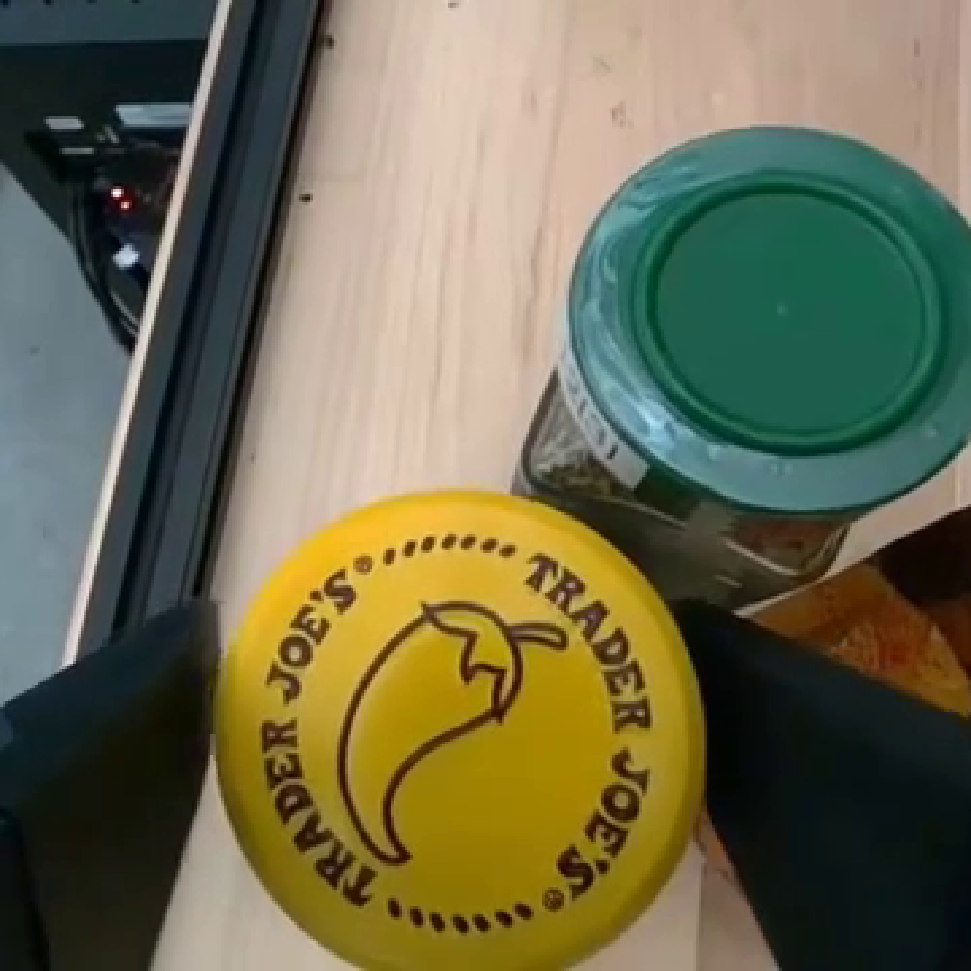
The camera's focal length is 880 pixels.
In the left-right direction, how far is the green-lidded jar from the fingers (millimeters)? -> Right 31 mm
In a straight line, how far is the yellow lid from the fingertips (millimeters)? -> About 28 mm
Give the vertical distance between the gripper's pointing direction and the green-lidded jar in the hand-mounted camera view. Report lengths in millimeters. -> Up 35 mm
